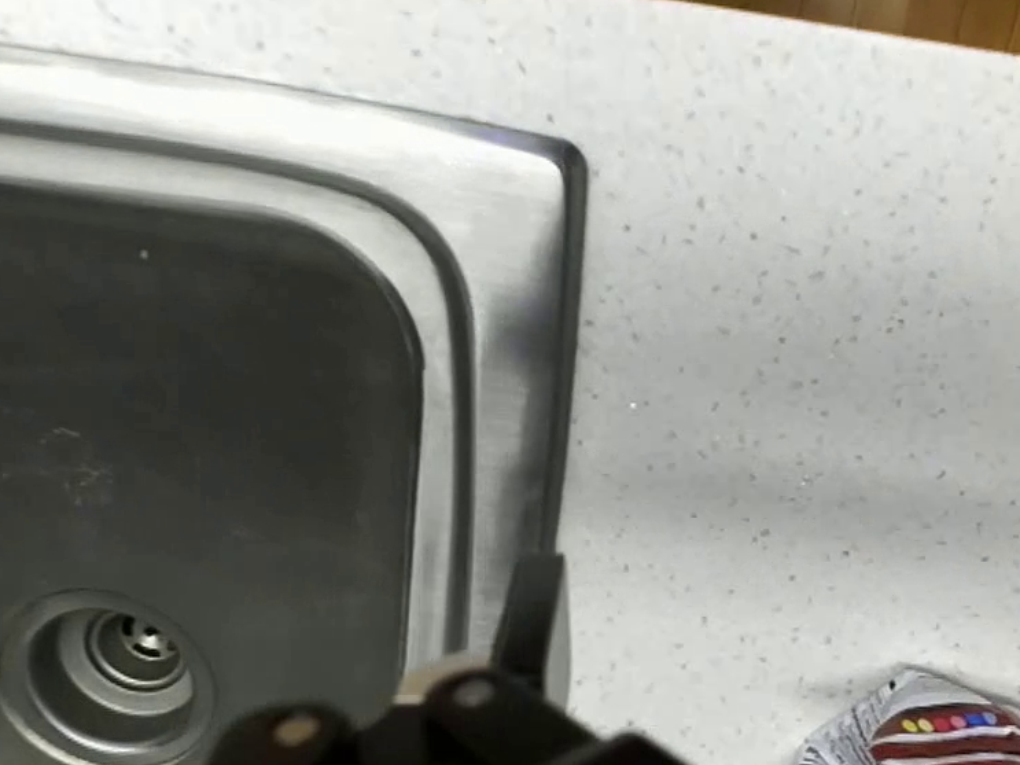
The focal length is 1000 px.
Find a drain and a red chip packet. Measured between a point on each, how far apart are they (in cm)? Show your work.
Drain: pixel (106, 679), depth ≈ 57.0 cm
Red chip packet: pixel (923, 747), depth ≈ 33.2 cm
Difference in the image plane ≈ 40.0 cm
Depth difference = 57.0 - 33.2 = 23.8 cm
Distance = √(difference in the image plane² + depth difference²) = √(40.0² + 23.8²) = 46.5 cm
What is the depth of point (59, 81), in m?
0.292
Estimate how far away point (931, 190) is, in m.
0.313
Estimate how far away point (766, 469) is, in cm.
34.9
